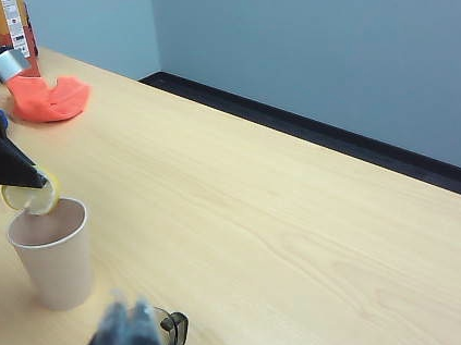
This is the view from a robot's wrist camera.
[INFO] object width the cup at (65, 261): 6.2 cm
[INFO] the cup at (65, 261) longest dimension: 9.6 cm
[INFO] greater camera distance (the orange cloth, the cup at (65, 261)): The orange cloth
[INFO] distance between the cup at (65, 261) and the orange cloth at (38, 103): 44.3 cm
